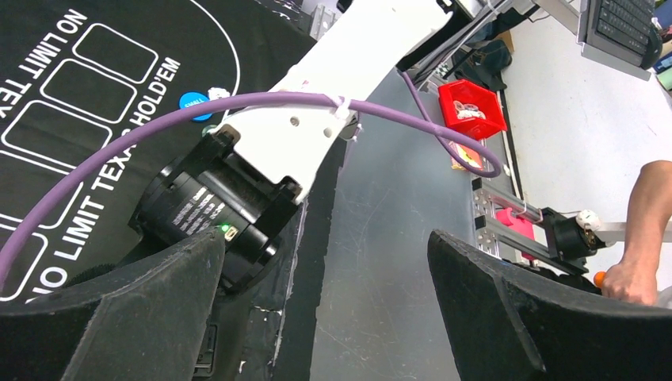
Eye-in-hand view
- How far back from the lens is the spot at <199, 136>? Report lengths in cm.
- The spot at <199, 136> sits about 52.1 cm away.
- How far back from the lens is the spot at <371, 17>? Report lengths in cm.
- The spot at <371, 17> sits about 22.2 cm away.
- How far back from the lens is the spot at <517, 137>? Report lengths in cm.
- The spot at <517, 137> sits about 272.0 cm away.
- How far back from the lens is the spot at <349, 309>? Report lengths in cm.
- The spot at <349, 309> sits about 54.6 cm away.
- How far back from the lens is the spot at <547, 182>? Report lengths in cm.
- The spot at <547, 182> sits about 235.7 cm away.
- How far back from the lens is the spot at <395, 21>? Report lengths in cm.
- The spot at <395, 21> sits about 22.7 cm away.
